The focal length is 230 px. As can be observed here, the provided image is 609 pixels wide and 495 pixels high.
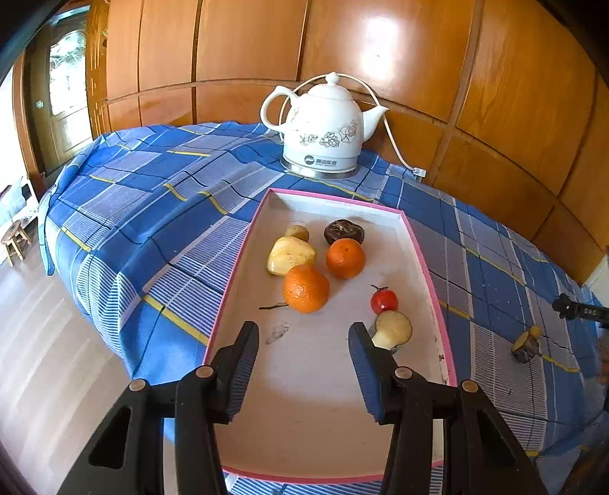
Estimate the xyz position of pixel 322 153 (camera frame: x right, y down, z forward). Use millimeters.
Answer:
(33, -190, 363)

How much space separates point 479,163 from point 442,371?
0.515m

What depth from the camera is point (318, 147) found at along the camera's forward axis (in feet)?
1.174

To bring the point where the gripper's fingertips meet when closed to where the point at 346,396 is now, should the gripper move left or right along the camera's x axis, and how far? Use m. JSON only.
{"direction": "right", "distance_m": 0.034}

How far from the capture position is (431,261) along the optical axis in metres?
0.284

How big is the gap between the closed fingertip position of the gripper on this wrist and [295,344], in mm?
60

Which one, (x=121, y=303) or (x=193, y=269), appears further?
(x=193, y=269)

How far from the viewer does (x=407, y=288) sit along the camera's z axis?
9.34 inches

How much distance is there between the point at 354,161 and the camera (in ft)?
1.333

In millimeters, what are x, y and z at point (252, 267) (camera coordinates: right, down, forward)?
(-50, 1, 227)

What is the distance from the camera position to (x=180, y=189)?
1.039ft

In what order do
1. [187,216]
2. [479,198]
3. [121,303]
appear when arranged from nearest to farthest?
1. [121,303]
2. [187,216]
3. [479,198]

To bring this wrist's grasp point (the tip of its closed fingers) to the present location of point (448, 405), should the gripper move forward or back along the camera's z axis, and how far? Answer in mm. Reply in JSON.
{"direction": "back", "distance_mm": 71}

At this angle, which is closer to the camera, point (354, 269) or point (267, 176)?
point (354, 269)

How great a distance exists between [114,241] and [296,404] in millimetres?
275

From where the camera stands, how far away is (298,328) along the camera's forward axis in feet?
0.632

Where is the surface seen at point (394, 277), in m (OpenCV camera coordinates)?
(0.102, 0.013, 0.246)

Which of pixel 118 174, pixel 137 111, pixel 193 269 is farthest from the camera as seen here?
pixel 137 111

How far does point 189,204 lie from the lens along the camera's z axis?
266 mm

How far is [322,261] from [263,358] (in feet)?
0.397

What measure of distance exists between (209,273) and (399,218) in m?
0.248

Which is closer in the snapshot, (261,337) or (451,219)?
(261,337)

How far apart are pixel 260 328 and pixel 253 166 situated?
31.1 cm

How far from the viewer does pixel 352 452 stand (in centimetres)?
12.5

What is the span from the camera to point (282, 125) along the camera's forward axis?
1.235 feet

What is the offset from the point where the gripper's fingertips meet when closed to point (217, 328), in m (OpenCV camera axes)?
(-0.061, 0.010, 0.026)

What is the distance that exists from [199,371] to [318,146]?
0.375 metres
